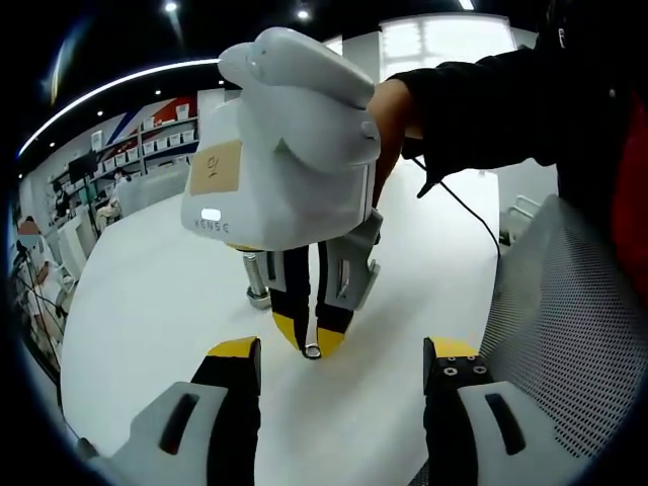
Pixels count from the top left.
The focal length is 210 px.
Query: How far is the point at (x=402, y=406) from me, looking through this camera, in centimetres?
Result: 12.9 centimetres
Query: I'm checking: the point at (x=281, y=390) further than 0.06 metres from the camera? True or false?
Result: true
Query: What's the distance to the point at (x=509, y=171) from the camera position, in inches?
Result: 65.5 inches
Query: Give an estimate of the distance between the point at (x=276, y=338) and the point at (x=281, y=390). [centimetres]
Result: 5.8 centimetres
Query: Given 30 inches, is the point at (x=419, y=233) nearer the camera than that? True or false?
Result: true
